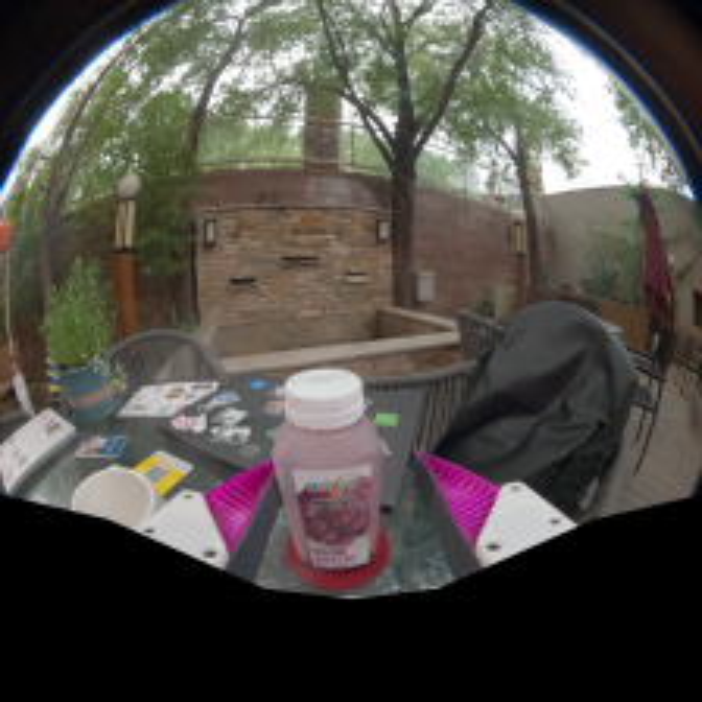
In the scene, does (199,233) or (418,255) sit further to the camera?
(418,255)

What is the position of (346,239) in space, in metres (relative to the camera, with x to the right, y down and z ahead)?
(-0.084, -1.428, 3.372)

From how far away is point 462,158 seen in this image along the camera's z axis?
3408 millimetres

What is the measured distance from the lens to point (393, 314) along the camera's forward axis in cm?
346.5

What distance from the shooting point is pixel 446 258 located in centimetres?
390.0

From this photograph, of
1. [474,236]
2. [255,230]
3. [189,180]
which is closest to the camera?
[189,180]

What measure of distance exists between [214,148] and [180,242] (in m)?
1.334

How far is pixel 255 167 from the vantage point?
8.627ft

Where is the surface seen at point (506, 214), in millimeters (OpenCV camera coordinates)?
(2891, -2542, 4092)

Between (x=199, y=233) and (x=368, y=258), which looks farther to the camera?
(x=368, y=258)

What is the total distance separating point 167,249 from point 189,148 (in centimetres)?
118.0

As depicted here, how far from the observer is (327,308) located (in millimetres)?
3502

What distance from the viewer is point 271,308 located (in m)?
3.195

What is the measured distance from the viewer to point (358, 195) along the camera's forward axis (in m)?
3.266

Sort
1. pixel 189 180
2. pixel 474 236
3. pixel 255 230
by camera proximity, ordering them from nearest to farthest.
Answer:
pixel 189 180
pixel 255 230
pixel 474 236

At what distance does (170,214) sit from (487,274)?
4752mm

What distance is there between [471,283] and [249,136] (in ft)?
13.274

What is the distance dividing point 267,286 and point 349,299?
42.79 inches

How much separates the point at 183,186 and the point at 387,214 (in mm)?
2695

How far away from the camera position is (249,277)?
2.990 metres

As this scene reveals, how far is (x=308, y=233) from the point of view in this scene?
3.153 m

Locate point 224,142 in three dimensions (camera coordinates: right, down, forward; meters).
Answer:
(-1.583, -2.545, 2.319)
